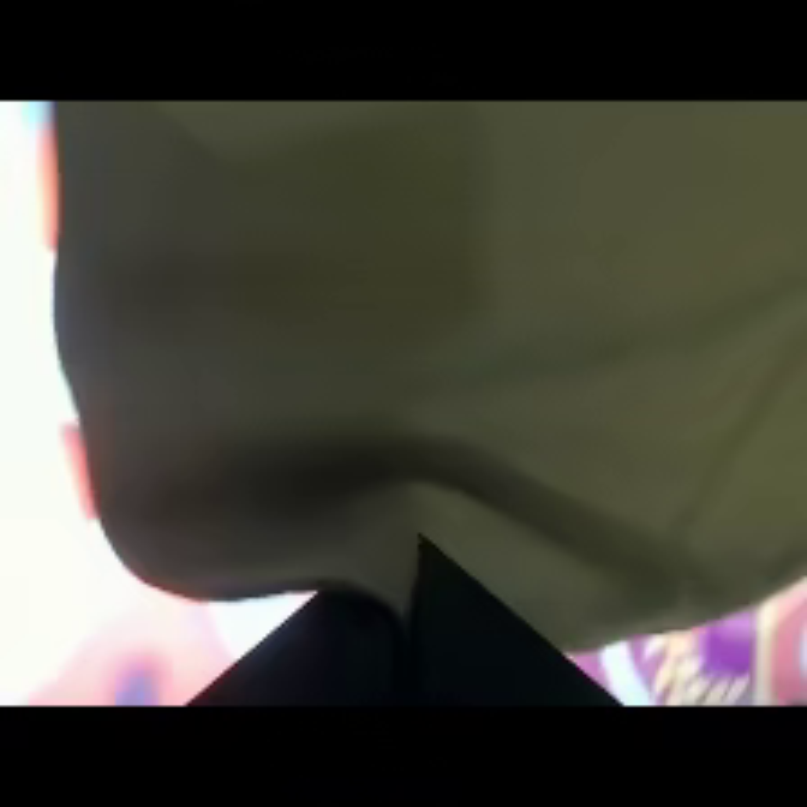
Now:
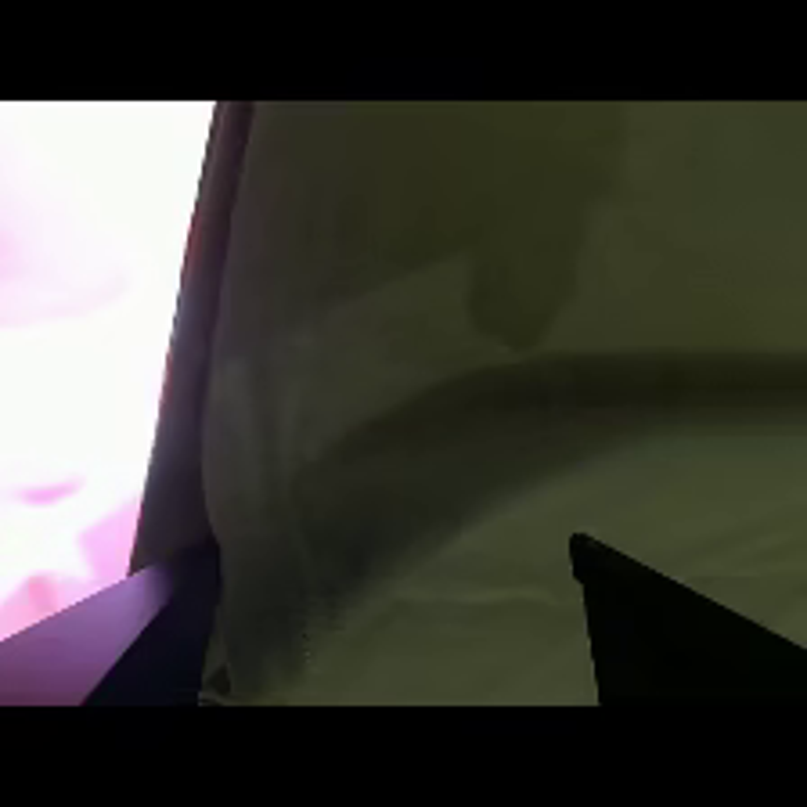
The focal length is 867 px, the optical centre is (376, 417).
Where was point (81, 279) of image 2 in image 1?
out of view
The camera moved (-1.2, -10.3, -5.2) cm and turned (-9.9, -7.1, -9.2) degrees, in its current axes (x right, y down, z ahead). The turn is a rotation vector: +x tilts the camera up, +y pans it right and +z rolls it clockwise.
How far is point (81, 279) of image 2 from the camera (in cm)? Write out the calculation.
In image 1: out of view, so can't triangulate
Estimated depth ≈ 16.0 cm
